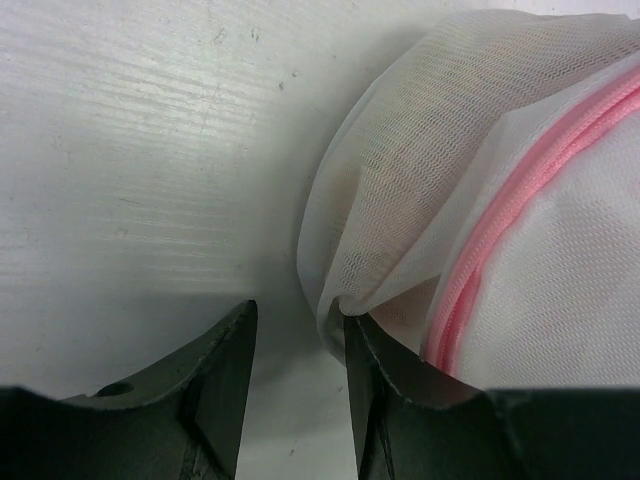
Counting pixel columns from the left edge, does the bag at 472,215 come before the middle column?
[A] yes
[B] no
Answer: B
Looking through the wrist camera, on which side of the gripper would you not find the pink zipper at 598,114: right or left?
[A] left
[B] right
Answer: A
